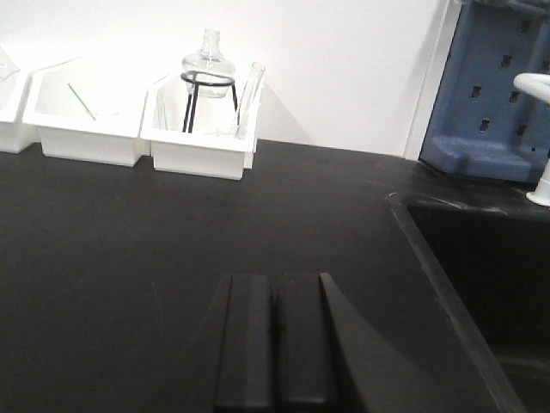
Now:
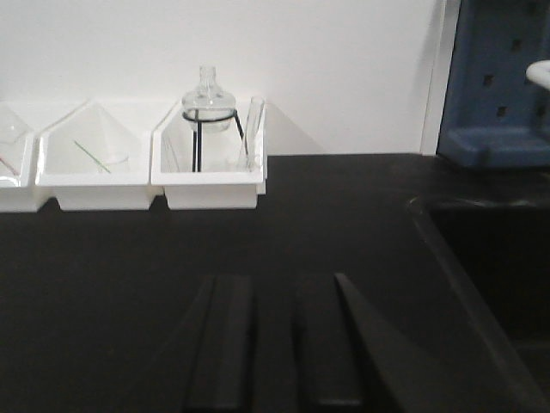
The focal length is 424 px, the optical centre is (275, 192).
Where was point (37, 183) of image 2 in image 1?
[23, 121]
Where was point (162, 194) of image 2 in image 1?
[149, 154]
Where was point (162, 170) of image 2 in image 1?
[153, 126]
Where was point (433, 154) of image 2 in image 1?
[415, 159]
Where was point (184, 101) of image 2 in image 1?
[184, 62]
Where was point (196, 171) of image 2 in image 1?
[186, 132]
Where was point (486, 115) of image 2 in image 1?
[470, 127]
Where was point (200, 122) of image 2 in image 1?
[197, 84]
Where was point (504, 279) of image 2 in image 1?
[468, 280]
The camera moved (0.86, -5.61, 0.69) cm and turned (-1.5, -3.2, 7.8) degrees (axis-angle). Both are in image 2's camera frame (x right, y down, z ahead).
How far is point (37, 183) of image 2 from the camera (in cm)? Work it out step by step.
Same point in image 1: (23, 121)
Lens distortion: small
Without the rotation = (23, 121) rotated by (1.5, 3.2, -7.8) degrees = (45, 144)
Shift in y = 144 - 183 = -39 px
Pixels from centre = 144 - 192 = -48 px
Depth = (focal length × move down - pixels from centre × move ahead) / shift = (424 × (-5.61) - (-48) × 0.69) / (-39) = (-2378.64 - (-33.12)) / (-39) = -2345.52 / (-39) = 60.1 cm
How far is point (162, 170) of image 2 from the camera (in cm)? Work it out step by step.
Same point in image 1: (153, 126)
Lens distortion: small
Without the rotation = (153, 126) rotated by (1.5, 3.2, -7.8) degrees = (169, 131)
Shift in y = 131 - 170 = -39 px
Pixels from centre = 131 - 192 = -61 px
Depth = (focal length × move down - pixels from centre × move ahead) / shift = (424 × (-5.61) - (-61) × 0.69) / (-39) = (-2378.64 - (-42.09)) / (-39) = -2336.55 / (-39) = 59.9 cm
